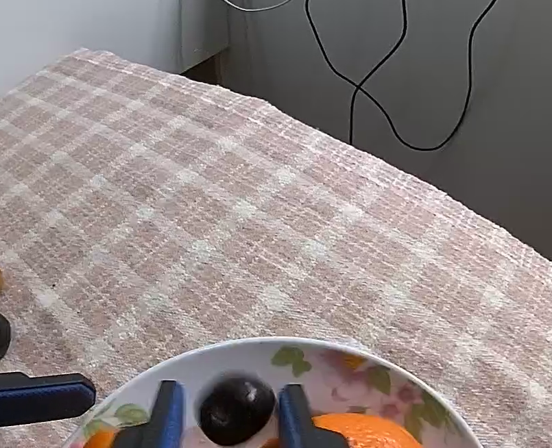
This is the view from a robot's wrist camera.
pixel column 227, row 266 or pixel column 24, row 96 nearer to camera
Pixel column 227, row 266, I think.

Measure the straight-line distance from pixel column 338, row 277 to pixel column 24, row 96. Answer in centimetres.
That's roughly 34.1 centimeters.

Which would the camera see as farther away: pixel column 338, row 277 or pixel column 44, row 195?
Pixel column 44, row 195 is further away.

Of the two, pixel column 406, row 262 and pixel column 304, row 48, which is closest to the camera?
Pixel column 406, row 262, I think.

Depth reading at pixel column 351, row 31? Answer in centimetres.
Estimated at 49.8 centimeters.

